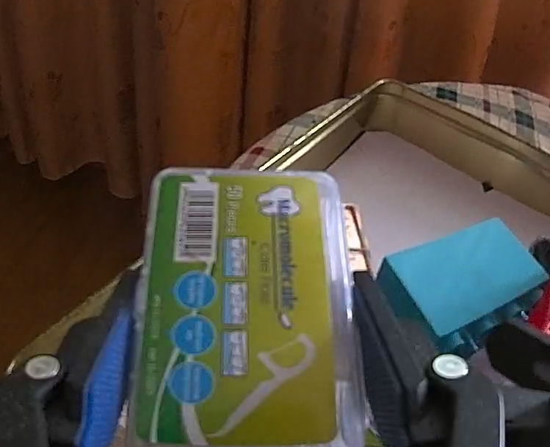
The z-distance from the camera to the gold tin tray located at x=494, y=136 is 26.7 centimetres.
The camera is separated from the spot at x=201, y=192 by 11.5 centimetres.
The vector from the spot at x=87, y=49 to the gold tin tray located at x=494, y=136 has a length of 80.6 centimetres.
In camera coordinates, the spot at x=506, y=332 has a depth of 12.3 centimetres.
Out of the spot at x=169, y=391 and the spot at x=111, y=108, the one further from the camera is the spot at x=111, y=108.
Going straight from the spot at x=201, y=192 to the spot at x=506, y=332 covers 10.0 centimetres.
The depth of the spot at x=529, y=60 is 58.8 centimetres.
